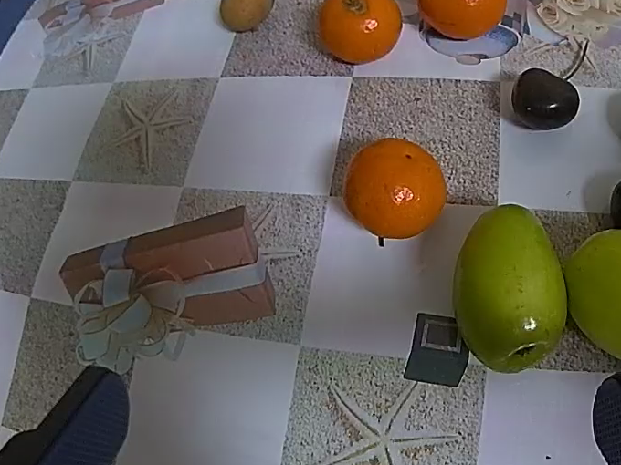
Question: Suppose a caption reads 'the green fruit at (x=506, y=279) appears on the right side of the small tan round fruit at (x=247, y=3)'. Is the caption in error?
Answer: No.

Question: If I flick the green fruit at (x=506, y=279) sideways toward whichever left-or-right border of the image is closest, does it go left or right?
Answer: Right.

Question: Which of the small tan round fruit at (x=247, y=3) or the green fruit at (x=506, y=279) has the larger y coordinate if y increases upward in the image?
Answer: The small tan round fruit.

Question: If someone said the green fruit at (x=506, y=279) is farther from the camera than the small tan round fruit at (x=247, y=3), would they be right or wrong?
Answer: Wrong.

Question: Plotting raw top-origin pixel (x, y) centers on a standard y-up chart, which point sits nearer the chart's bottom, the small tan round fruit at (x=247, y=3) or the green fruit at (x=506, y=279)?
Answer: The small tan round fruit.

